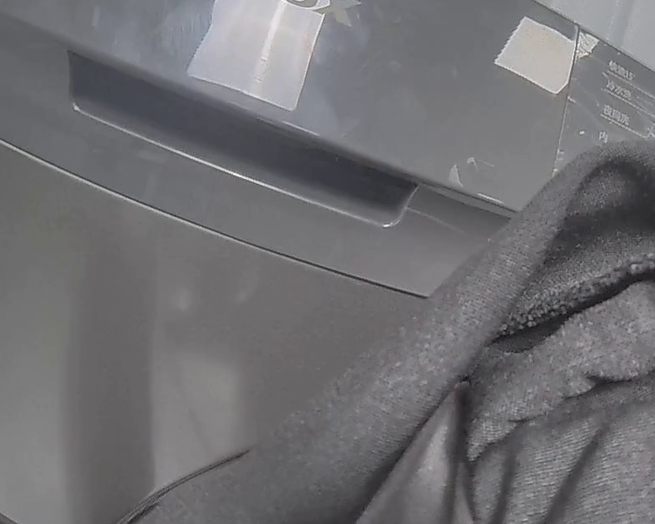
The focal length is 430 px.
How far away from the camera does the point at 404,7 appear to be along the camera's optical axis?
128 mm

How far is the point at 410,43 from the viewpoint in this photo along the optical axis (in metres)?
0.13

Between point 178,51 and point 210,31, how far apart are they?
0.45 inches

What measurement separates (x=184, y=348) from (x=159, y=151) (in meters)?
0.07

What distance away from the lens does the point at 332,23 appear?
126mm

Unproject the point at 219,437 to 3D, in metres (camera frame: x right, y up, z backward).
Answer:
(-0.043, -0.066, -0.169)

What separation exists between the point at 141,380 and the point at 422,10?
16.4 centimetres

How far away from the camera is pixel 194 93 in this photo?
0.13 m

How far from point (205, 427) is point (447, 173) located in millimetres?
128

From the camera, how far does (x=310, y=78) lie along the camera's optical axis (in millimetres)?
127

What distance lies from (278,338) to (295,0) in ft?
0.37

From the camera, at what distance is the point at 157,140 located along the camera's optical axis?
0.14 m

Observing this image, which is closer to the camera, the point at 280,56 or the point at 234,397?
the point at 280,56

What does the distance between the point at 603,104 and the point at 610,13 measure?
2.346 ft

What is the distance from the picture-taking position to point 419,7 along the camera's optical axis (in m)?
0.13

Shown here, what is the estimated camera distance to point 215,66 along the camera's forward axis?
0.12m

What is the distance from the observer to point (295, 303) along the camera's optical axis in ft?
0.50

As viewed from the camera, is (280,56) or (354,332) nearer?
(280,56)

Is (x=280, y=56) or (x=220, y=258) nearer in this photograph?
(x=280, y=56)

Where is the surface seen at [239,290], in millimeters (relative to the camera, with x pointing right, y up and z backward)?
(-30, -10, -152)

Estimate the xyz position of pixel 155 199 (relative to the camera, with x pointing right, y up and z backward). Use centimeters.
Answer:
(-5.7, 1.8, -14.4)
